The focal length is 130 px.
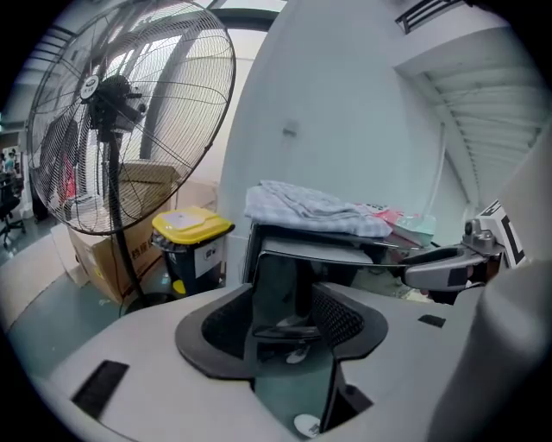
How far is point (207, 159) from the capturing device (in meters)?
1.052

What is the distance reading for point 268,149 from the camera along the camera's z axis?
0.776 metres

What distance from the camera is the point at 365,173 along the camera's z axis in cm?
91.0

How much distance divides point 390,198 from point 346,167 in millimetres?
609

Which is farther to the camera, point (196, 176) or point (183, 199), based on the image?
point (196, 176)

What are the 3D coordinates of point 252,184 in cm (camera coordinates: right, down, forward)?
(-17.9, -23.9, 83.3)

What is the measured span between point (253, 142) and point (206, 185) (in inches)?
26.60

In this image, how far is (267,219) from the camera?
0.414ft

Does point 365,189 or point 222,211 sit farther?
point 365,189

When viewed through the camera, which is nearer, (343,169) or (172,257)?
(172,257)

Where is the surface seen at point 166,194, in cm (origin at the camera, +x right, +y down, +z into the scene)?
(-84.9, -19.4, 78.9)

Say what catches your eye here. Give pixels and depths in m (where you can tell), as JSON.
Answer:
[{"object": "yellow-lidded bin", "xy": [191, 246], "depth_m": 0.556}, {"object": "big floor fan", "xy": [112, 122]}]

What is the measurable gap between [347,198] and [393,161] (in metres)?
0.624

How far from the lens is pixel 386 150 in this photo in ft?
2.835

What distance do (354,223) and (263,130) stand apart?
2.726ft

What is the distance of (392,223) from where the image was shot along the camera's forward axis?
250 millimetres

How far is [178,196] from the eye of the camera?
918 millimetres

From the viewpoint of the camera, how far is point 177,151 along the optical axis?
38.32 inches
